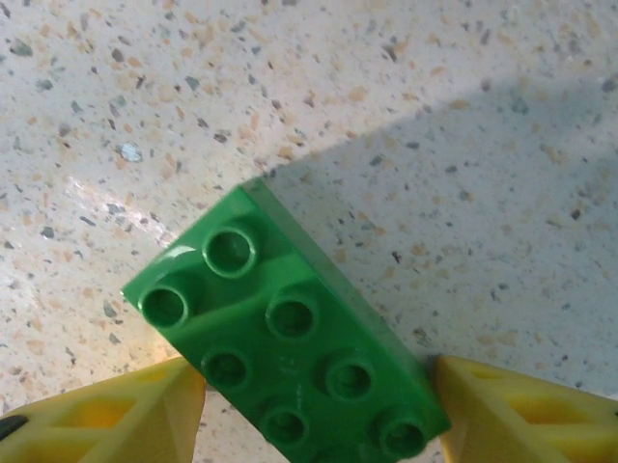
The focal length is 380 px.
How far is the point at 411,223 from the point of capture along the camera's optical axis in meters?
0.085

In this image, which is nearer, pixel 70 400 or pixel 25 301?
pixel 70 400

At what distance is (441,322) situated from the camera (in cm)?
9.0

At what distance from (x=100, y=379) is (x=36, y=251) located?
3.6 centimetres

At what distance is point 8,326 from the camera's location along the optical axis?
0.094 meters

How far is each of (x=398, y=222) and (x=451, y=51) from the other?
0.037 meters

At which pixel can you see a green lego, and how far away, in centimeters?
[289,356], 7.1 centimeters

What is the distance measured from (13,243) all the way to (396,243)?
0.296 feet

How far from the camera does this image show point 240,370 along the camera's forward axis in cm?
7.1

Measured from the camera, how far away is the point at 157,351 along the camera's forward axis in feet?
0.309

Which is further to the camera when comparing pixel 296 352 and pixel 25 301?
pixel 25 301

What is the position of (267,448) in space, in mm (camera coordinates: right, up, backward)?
(-11, -57, -100)

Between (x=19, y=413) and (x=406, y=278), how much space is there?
79 millimetres

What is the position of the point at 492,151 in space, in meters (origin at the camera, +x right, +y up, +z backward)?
(0.039, 0.018, -0.081)

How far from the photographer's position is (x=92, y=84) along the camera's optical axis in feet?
0.263

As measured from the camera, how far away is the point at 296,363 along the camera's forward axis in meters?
0.071

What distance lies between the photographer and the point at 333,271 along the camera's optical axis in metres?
0.081
